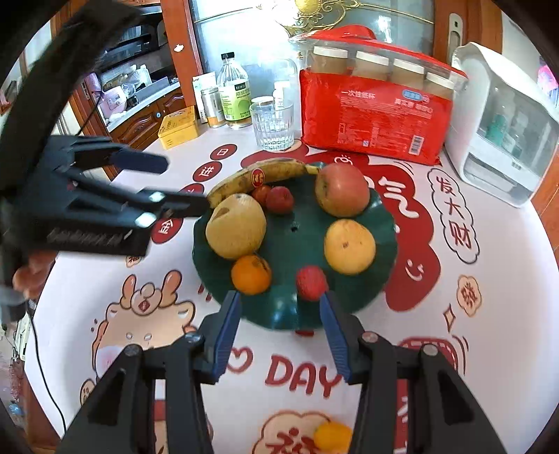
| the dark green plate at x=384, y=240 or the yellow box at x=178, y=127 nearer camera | dark green plate |
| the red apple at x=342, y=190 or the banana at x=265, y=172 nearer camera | red apple |
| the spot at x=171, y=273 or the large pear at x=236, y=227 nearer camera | large pear at x=236, y=227 |
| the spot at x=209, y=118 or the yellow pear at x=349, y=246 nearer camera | yellow pear at x=349, y=246 |
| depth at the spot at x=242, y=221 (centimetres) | 20.6 |
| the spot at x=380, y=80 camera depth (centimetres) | 23.2 |
